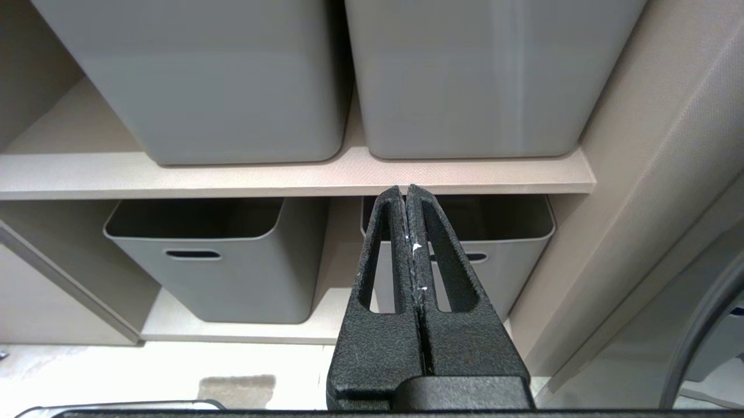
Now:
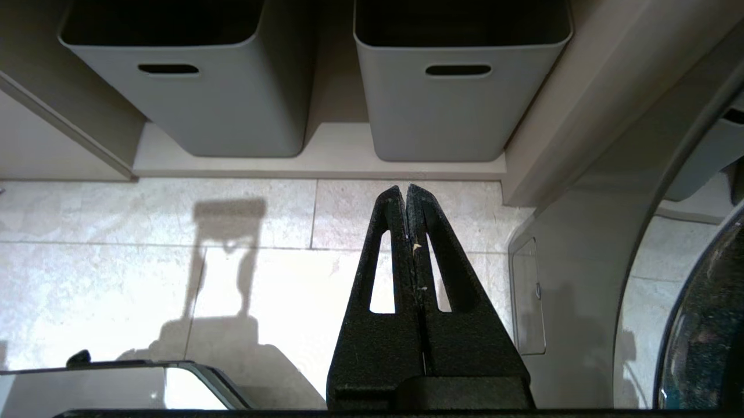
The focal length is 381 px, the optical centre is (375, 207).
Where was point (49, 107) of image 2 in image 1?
[78, 283]
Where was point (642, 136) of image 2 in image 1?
[634, 344]
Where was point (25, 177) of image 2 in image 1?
[33, 341]
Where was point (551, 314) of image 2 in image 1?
out of view
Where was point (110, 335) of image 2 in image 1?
out of view
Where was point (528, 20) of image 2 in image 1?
[515, 206]
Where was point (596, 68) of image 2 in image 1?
[581, 265]
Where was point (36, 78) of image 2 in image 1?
[73, 258]
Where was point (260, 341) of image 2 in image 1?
out of view
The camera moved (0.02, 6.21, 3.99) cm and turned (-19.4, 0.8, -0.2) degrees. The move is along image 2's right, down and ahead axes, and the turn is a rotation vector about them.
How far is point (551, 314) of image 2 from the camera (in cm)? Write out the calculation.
Match in image 1: out of view, so can't triangulate
Estimated depth: about 46.9 cm
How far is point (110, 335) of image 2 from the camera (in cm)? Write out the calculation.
Match in image 1: out of view, so can't triangulate
Estimated depth: about 64.2 cm
